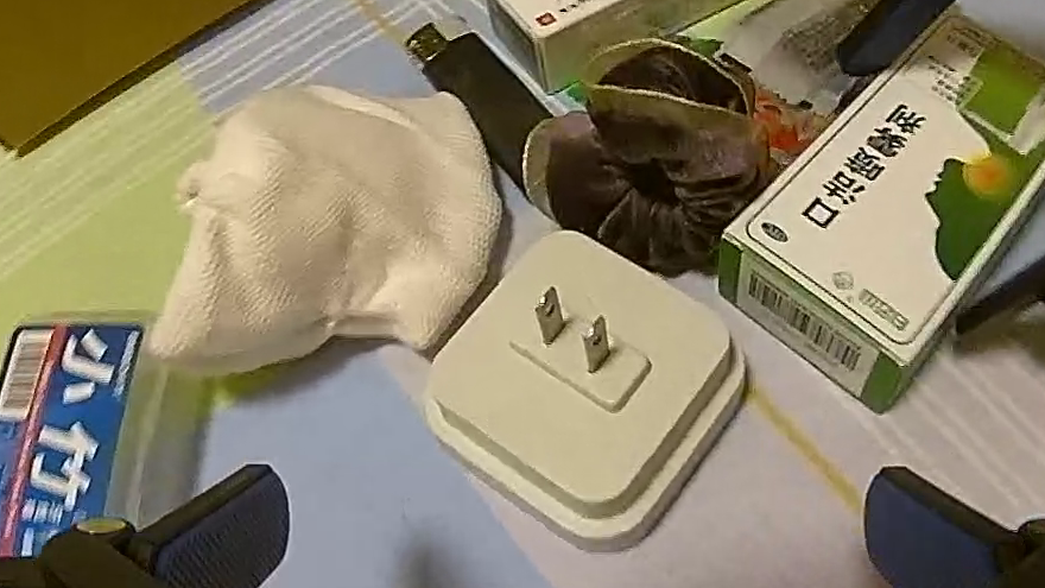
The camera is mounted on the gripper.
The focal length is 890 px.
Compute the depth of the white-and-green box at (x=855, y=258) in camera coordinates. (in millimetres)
About 208 millimetres.
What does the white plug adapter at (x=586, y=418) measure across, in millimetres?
About 63 millimetres.
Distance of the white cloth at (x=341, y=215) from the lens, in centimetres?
About 21.4 centimetres.
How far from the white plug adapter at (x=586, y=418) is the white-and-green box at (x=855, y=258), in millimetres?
About 76 millimetres.
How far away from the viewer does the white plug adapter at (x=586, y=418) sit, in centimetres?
About 19.6 centimetres.
